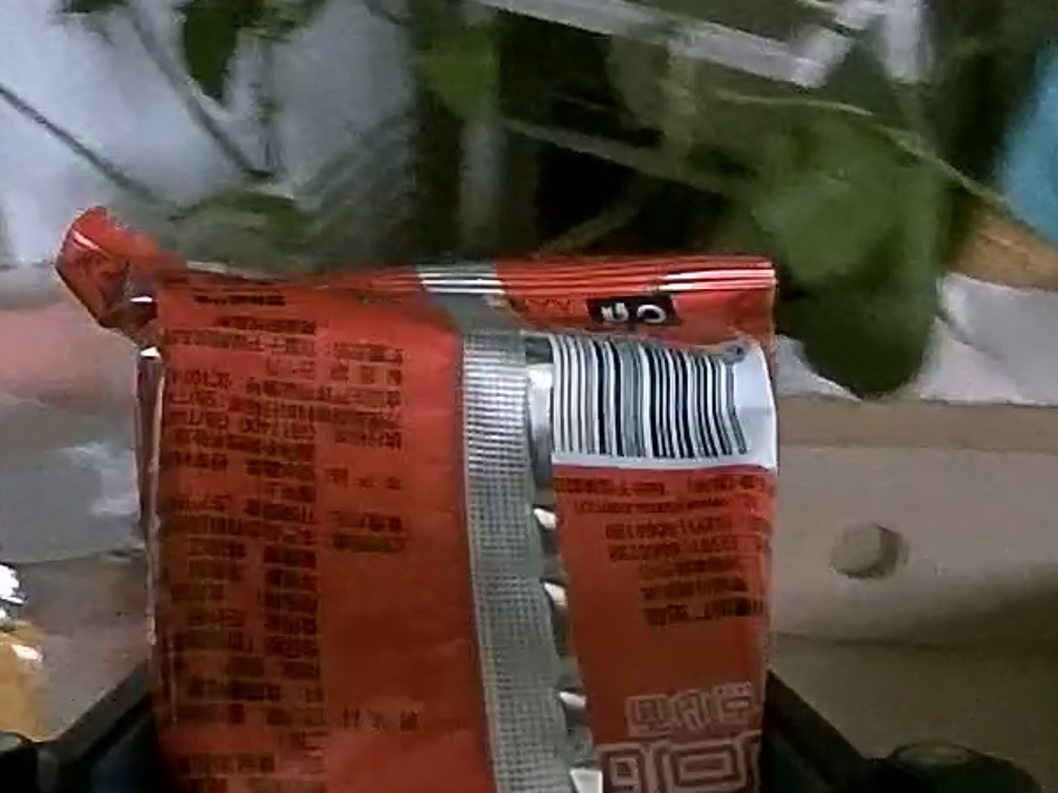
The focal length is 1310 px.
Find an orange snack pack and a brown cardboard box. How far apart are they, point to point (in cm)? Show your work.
Orange snack pack: at (454, 518), depth ≈ 12.8 cm
Brown cardboard box: at (1021, 582), depth ≈ 31.7 cm
Gap in the image plane ≈ 15.2 cm
Depth gap = 31.7 - 12.8 = 18.9 cm
Distance = sqrt(gap in the image plane^2 + depth gap^2) = sqrt(15.2^2 + 18.9^2) = 24.3 cm
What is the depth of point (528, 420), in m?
0.135
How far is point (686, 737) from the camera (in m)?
0.121
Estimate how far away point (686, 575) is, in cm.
13.0
